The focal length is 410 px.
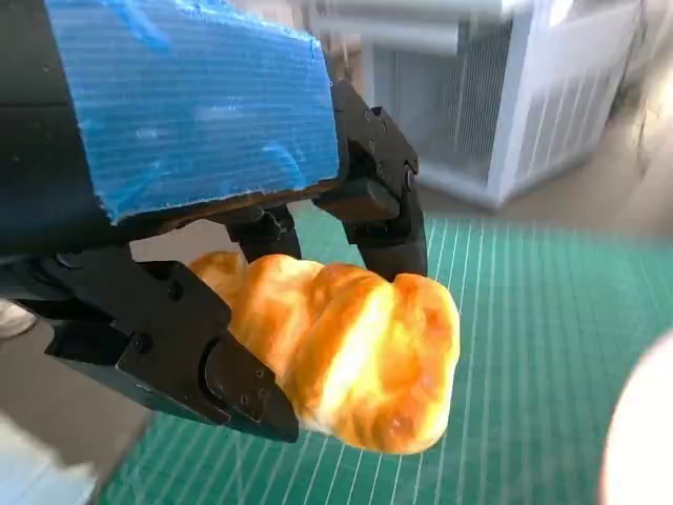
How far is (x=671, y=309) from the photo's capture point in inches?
10.17

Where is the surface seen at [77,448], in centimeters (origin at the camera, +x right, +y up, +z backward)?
(-13.9, -10.4, -22.0)

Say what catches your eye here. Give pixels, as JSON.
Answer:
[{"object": "bread", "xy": [346, 358]}]

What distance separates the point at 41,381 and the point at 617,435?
0.982 ft

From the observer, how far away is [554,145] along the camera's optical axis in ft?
4.862

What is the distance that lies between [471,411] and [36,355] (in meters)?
0.278

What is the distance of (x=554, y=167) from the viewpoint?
1.547m

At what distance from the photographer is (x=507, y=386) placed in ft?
0.748

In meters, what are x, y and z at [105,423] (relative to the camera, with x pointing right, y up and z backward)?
(-0.129, -0.095, -0.230)

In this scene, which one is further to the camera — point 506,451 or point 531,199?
point 531,199

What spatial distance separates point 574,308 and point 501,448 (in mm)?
115

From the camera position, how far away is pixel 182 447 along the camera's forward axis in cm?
21.6

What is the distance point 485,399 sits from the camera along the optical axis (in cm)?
22.4

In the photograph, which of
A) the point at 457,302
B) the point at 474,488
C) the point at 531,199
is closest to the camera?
the point at 474,488

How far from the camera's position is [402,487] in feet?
0.629

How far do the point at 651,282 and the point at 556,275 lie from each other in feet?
0.195

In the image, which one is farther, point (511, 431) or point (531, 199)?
point (531, 199)

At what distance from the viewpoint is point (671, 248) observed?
11.85 inches
